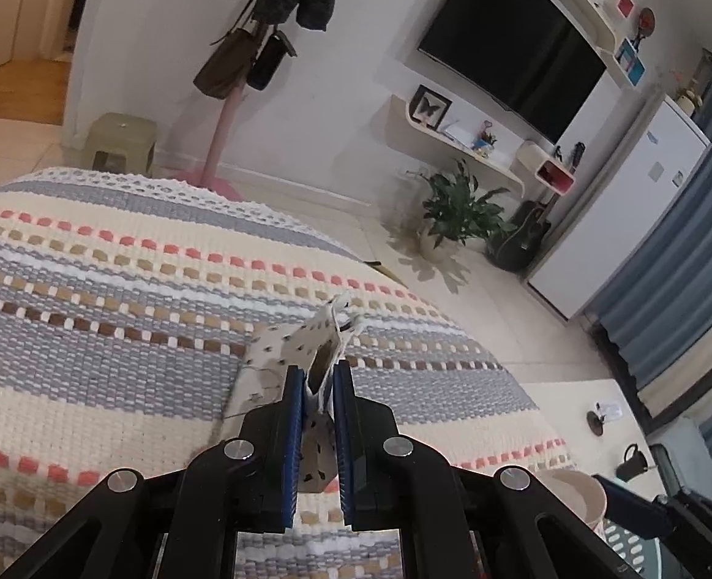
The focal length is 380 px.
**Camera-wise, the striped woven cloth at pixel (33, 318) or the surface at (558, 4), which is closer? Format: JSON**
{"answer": "striped woven cloth at pixel (33, 318)"}

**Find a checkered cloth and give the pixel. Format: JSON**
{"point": null}

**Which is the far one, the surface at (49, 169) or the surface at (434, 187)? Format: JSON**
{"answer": "surface at (434, 187)"}

